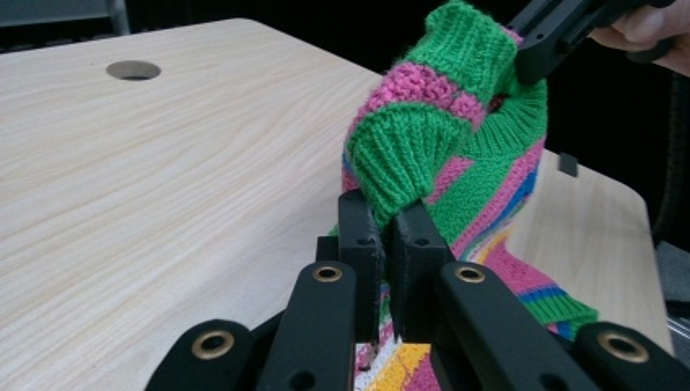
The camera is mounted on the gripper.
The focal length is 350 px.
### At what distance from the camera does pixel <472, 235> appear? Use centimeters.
17 cm.

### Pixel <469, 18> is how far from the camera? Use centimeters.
13 cm.

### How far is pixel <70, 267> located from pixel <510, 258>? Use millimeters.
280 mm.

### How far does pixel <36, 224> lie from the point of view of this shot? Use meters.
0.21 m.

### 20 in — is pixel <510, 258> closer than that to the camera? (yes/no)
Yes.

